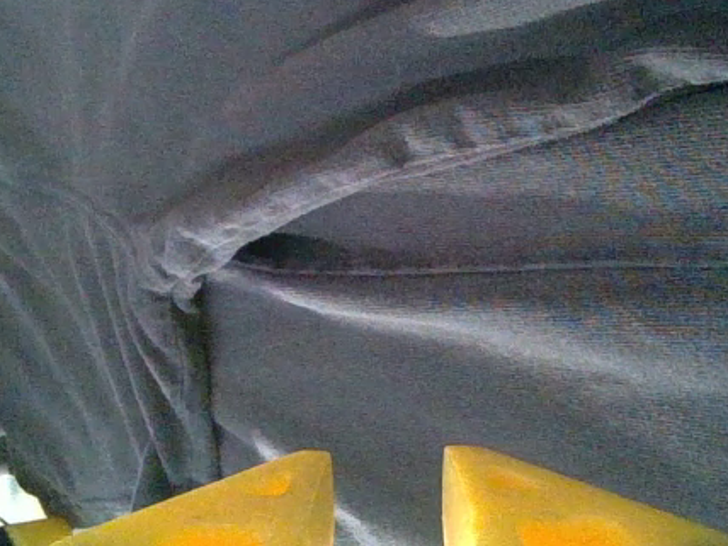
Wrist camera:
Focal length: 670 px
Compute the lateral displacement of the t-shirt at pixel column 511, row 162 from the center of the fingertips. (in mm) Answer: right by 29
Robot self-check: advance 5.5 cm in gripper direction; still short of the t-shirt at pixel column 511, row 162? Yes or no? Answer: yes
